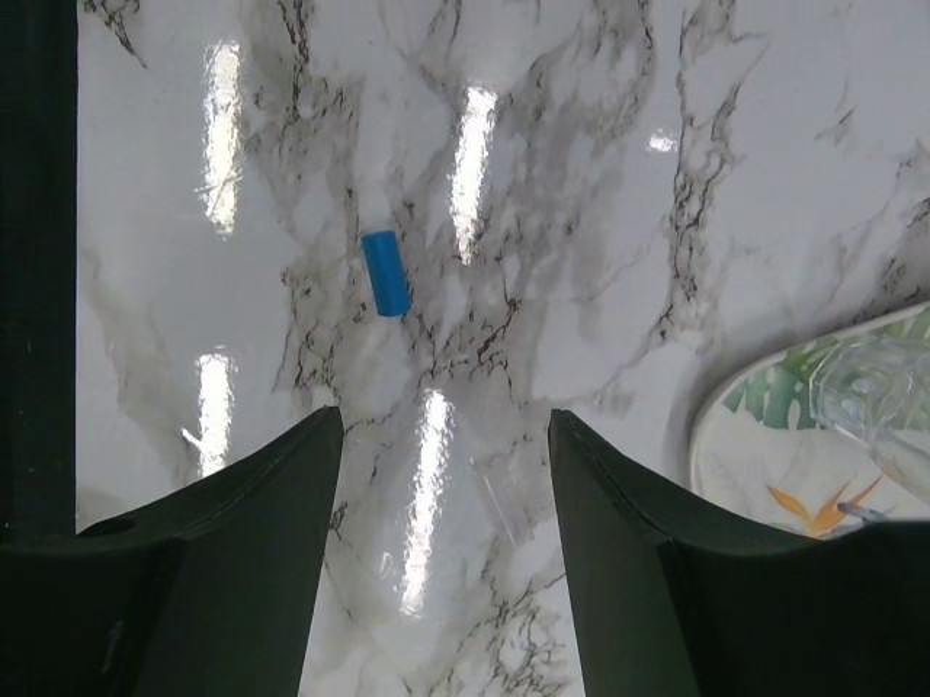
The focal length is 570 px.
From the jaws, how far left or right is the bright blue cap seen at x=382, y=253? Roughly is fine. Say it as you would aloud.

Twenty-five millimetres to the left.

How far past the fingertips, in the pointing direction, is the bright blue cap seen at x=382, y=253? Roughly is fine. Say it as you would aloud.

Seventy-nine millimetres.

